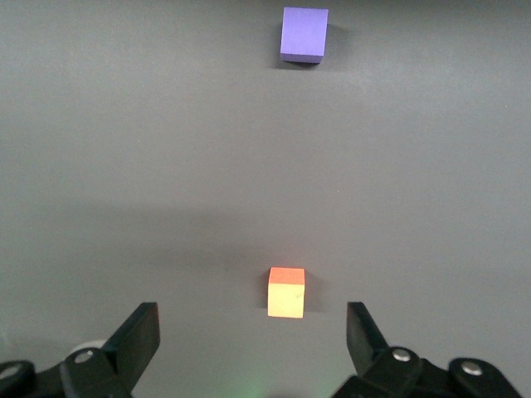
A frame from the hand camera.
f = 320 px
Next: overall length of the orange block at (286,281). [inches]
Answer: Roughly 3.3 in
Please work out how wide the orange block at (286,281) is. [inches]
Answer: Roughly 2.4 in
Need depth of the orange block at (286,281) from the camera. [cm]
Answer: Roughly 54.5 cm
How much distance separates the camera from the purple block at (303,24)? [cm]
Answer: Roughly 44.4 cm
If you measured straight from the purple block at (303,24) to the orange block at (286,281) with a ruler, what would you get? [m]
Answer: Roughly 0.396 m
